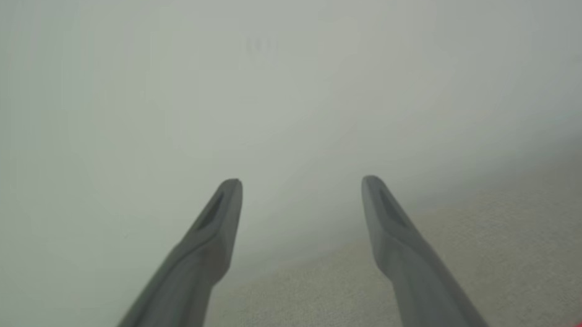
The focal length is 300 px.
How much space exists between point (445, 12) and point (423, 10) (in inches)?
1.46

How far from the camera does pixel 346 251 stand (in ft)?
1.269

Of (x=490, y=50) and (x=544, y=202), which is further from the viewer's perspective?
(x=490, y=50)

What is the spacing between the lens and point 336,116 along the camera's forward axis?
47.7 cm

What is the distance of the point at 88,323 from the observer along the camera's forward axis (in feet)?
1.954

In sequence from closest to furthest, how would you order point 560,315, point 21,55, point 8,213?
point 560,315
point 21,55
point 8,213

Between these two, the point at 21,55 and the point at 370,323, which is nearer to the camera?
the point at 370,323

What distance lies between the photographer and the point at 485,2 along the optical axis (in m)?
0.430

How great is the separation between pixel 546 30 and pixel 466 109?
0.597 ft

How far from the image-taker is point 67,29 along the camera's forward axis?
402 millimetres

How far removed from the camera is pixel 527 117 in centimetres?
51.0

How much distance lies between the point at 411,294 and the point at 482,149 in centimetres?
56.6

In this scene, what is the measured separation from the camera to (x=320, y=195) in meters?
0.528

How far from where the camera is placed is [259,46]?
1.408 feet

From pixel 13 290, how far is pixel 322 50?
67.7 cm

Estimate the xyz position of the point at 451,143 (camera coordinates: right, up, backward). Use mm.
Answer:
(285, 35, -514)

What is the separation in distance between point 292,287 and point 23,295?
529 mm

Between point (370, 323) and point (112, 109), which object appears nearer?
point (370, 323)

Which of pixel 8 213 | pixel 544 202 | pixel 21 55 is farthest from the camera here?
pixel 8 213

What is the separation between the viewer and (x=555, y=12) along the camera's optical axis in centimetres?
44.4

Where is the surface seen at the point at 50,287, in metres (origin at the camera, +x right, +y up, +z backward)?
(-0.428, -0.222, -0.554)

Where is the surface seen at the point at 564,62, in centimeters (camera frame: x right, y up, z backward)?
(47.7, 17.7, -47.6)

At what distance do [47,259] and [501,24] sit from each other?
842 mm
